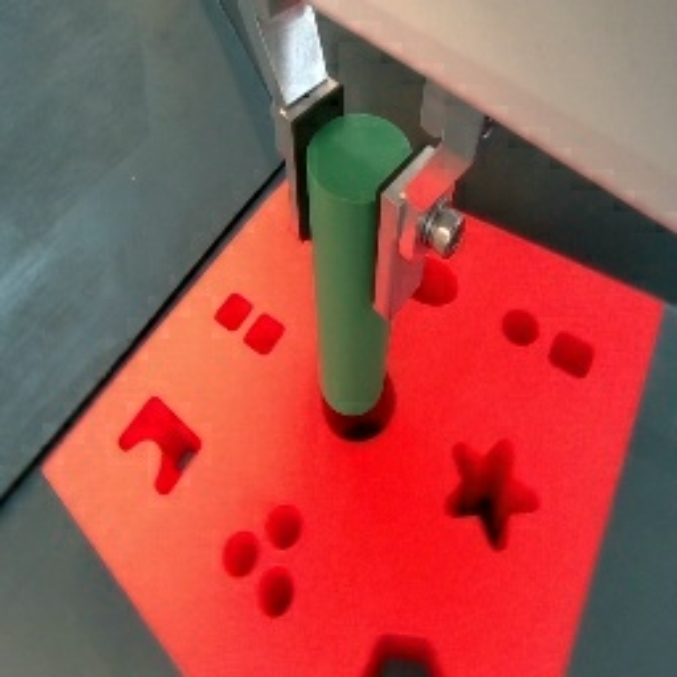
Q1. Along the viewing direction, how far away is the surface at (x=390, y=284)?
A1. 4.9 inches

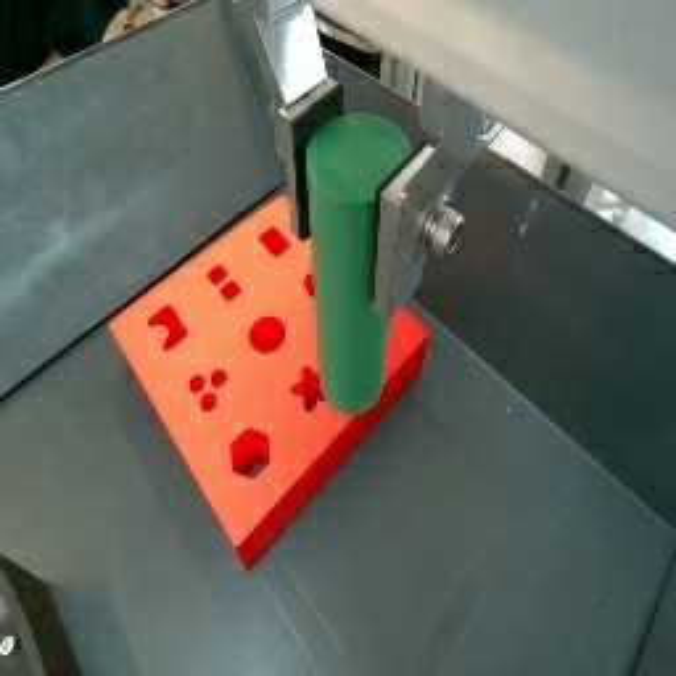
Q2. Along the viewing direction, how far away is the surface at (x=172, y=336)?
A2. 16.6 inches

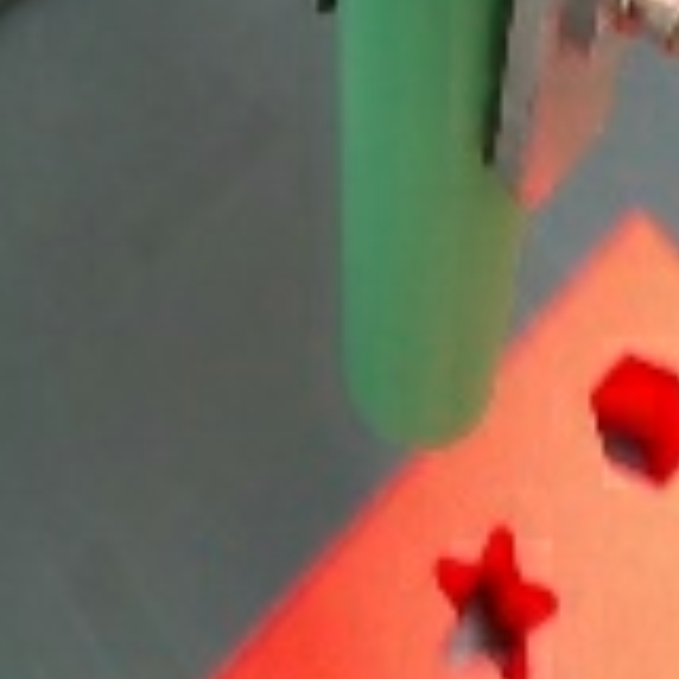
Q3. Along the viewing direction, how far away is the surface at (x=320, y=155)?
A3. 16.1 inches

